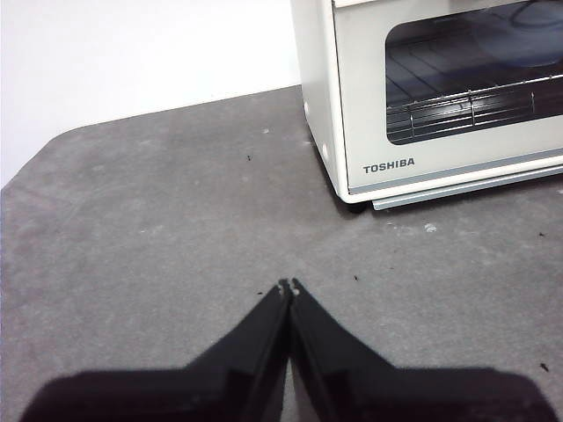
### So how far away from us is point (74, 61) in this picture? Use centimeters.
Roughly 64.7 centimeters

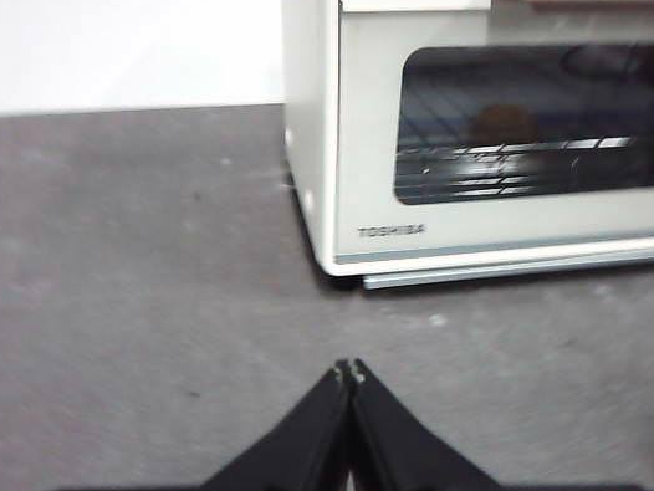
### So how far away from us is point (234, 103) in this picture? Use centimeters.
Roughly 71.4 centimeters

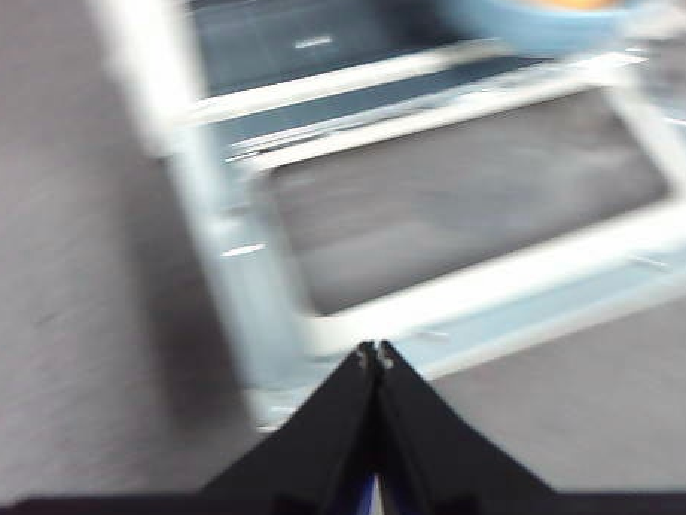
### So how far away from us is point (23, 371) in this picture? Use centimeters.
Roughly 33.7 centimeters

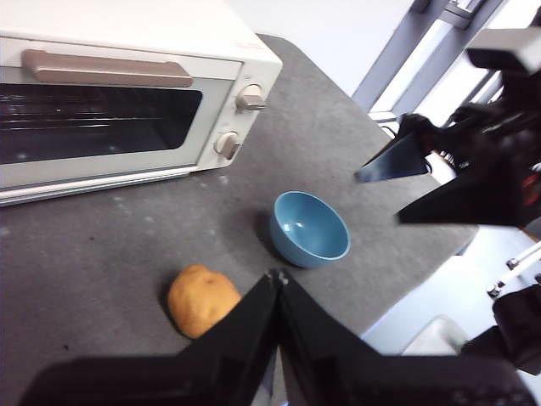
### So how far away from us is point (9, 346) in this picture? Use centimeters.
Roughly 32.0 centimeters

